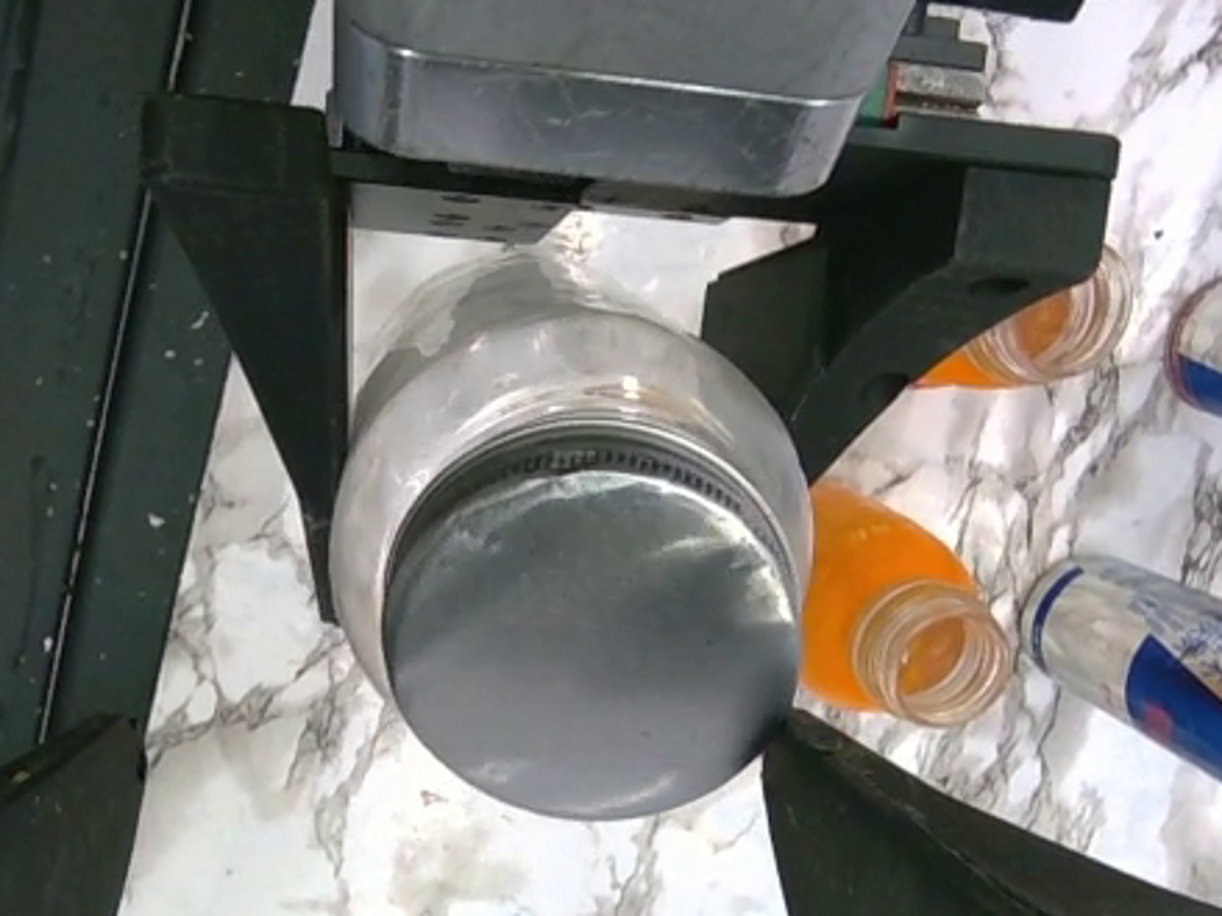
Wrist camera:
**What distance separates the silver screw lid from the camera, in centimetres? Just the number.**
13.8

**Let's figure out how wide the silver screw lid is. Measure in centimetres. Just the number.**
5.3

